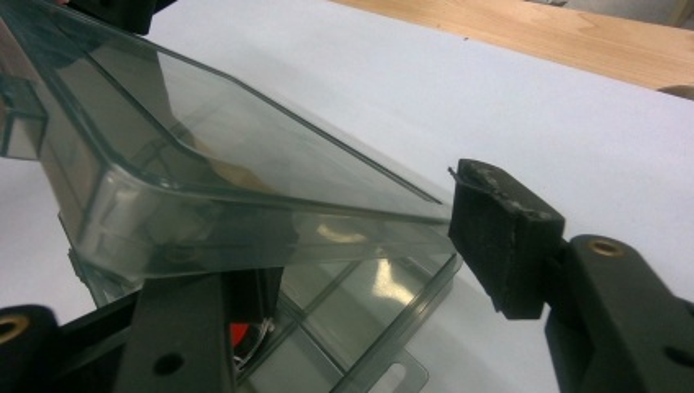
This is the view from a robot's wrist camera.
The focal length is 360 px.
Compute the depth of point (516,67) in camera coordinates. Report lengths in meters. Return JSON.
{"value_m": 0.256}
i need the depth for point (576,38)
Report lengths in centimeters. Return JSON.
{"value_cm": 29.2}
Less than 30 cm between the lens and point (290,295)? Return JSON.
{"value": true}
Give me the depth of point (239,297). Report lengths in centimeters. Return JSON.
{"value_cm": 7.6}
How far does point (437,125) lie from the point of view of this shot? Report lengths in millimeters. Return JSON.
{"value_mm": 241}
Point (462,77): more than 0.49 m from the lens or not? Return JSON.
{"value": false}
